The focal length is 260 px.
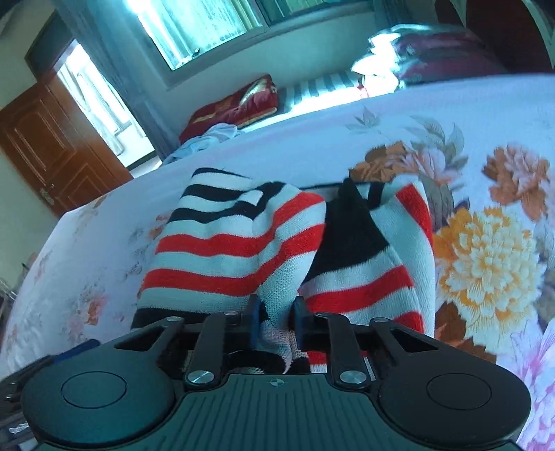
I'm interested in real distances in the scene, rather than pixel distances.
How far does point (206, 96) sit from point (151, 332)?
200.6cm

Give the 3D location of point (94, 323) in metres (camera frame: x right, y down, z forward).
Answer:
(-0.293, 0.134, 0.327)

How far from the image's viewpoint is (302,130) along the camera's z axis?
1.319 ft

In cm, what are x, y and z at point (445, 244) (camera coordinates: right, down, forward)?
(14.5, 0.4, 18.8)

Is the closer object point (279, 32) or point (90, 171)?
point (279, 32)

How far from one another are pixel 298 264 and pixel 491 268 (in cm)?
16.0

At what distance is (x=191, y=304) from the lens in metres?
0.161

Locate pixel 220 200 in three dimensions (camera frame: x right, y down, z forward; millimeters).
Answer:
(-50, -36, 227)

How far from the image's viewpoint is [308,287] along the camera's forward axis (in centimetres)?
19.1

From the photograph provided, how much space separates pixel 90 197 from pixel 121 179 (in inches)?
18.27

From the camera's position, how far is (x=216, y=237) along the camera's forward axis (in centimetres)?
21.2

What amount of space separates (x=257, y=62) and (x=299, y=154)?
1582mm

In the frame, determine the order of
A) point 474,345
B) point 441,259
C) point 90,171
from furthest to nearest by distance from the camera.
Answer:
point 90,171 > point 441,259 > point 474,345

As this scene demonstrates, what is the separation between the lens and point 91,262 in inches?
17.99

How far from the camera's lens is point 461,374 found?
48 mm

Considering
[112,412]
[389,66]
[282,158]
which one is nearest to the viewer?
[112,412]

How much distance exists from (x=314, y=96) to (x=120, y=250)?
1269 mm

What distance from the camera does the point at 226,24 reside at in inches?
54.27

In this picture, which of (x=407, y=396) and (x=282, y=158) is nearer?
(x=407, y=396)

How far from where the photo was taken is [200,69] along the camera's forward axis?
155.2 centimetres

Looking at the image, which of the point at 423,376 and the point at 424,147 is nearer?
the point at 423,376

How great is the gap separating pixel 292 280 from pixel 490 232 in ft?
0.602

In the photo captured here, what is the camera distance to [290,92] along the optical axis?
1467mm
